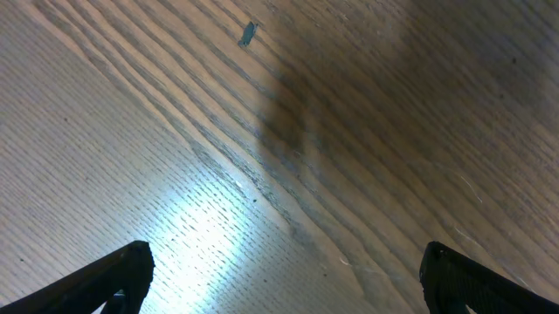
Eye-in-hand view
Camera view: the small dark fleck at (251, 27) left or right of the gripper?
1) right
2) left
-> 2)
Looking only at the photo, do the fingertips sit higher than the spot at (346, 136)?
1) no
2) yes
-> 1)
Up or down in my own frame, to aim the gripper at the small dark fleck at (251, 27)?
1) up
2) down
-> 1)
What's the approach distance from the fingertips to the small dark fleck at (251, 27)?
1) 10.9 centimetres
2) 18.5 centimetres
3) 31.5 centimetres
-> 1)
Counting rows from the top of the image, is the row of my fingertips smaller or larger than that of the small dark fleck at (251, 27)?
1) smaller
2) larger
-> 2)
